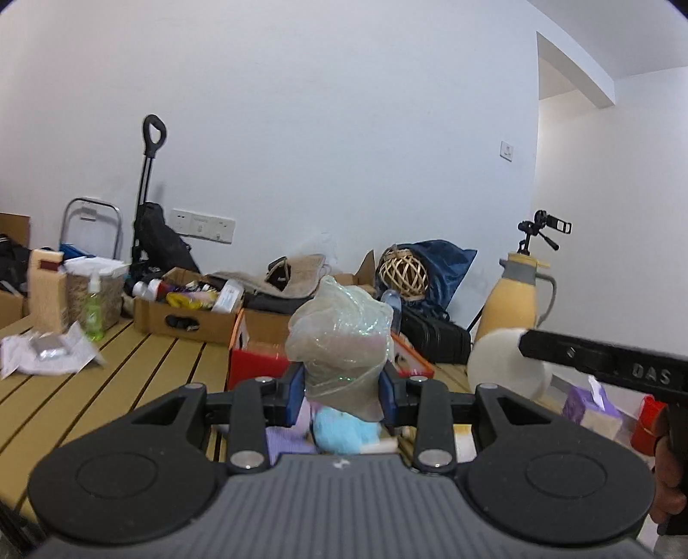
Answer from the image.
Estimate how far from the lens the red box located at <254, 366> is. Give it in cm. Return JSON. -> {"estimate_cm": 42.4}
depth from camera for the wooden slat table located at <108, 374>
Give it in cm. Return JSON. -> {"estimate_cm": 36.2}
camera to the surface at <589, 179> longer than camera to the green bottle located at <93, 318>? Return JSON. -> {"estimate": true}
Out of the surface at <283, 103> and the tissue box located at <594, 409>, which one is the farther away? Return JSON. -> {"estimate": "surface at <283, 103>"}
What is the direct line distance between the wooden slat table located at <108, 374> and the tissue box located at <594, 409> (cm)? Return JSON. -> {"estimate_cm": 79.0}
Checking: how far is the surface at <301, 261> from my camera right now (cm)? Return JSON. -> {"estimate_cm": 97.5}
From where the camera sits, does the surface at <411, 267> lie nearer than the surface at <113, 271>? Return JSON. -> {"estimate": false}
